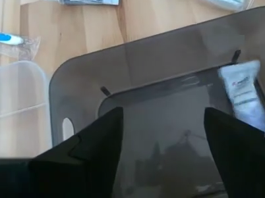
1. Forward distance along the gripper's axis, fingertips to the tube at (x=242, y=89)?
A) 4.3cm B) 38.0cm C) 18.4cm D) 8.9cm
D
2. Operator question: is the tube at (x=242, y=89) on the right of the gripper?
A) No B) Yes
B
